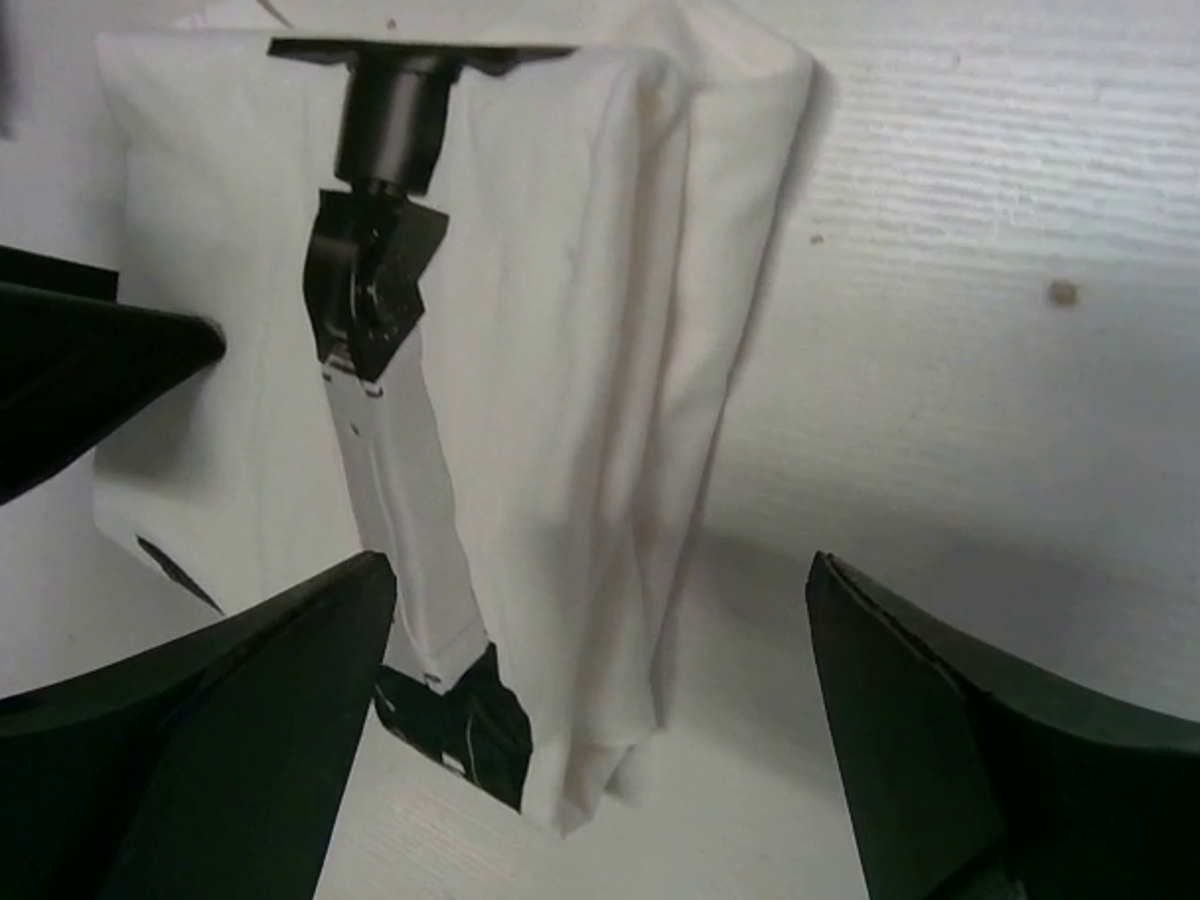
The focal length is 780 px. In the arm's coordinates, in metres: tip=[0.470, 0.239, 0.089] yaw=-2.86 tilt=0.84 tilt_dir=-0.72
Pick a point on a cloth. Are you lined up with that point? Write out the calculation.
Cloth: at (606, 178)
Where the gripper would land, going straight down: (746, 499)
Offset right in the picture: about -0.020 m
Offset up in the picture: about 0.079 m
Picture right, in the arm's axes = (cos(yaw), sin(yaw)) = (cos(-2.86), sin(-2.86)) = (-0.961, -0.278)
Picture up, in the arm's axes = (-sin(yaw), cos(yaw)) = (0.278, -0.961)
Move = offset right * picture right + offset up * picture up = -0.020 * (-0.961, -0.278) + 0.079 * (0.278, -0.961) = (0.041, -0.070) m
Target = tip + move = (0.470, 0.239) + (0.041, -0.070) = (0.511, 0.169) m
Distance to move = sqrt(0.041^2 + (-0.070)^2) = 0.081 m
Lined up (within 0.02 m)? 0.081 >= 0.02, so no
